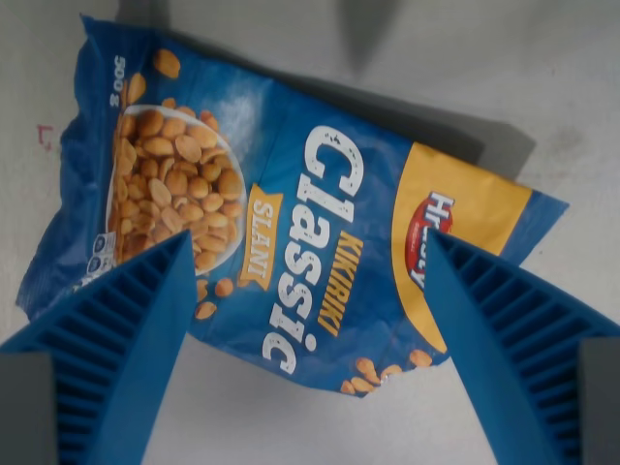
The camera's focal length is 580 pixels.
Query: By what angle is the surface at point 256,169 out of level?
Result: 9°.
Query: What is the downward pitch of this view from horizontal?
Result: 68°.
